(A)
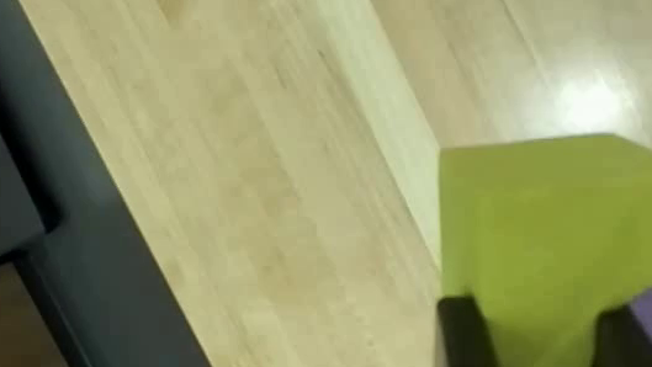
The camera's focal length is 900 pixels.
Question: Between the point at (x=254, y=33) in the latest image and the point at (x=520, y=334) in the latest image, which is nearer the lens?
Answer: point at (x=520, y=334) in the latest image

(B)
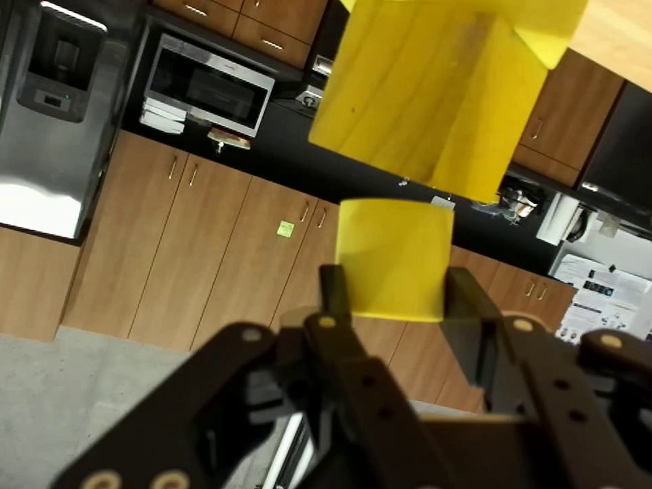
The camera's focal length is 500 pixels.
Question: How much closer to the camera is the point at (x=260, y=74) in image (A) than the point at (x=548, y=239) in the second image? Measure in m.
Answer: 2.41

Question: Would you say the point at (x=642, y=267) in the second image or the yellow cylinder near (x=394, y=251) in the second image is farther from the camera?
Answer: point at (x=642, y=267) in the second image

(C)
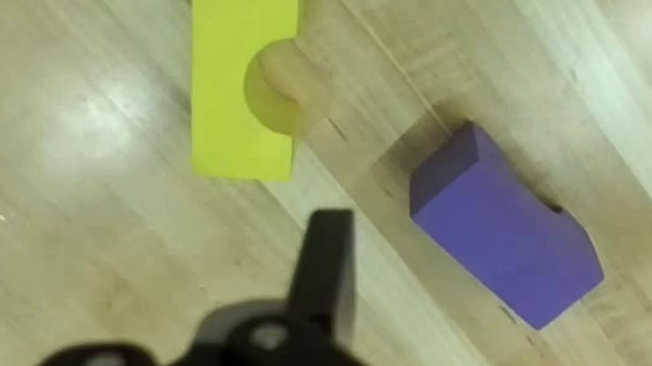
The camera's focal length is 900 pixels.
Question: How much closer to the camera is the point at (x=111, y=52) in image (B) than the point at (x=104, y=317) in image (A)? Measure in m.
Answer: 0.68

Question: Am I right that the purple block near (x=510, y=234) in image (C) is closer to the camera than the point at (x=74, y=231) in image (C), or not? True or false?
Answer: True

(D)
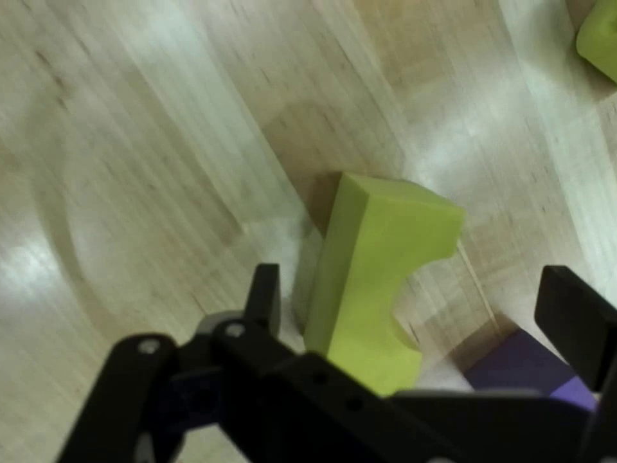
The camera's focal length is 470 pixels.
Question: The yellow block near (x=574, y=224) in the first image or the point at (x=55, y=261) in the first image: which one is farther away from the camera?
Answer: point at (x=55, y=261) in the first image

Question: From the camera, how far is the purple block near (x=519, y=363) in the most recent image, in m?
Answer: 0.21

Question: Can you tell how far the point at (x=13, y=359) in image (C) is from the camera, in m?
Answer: 0.44

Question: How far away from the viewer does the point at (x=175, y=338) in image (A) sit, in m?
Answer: 2.43

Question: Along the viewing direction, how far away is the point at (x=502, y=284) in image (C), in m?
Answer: 0.35

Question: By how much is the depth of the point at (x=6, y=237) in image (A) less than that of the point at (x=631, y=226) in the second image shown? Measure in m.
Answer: 0.78

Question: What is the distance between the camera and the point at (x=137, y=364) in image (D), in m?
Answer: 0.10

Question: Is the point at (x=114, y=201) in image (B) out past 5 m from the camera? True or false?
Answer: False

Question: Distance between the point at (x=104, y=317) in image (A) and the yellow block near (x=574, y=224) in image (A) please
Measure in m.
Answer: 2.58

